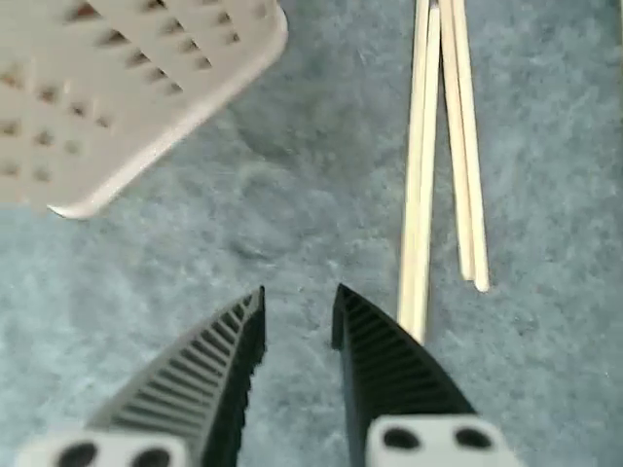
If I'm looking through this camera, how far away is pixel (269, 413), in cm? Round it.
21 centimeters.
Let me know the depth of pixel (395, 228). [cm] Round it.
20 centimeters.
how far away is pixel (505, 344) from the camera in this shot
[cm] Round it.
20 centimeters.
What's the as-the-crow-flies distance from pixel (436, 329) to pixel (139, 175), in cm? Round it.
15 centimeters.
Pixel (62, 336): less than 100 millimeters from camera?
No.
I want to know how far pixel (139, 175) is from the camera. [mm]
202 millimeters.
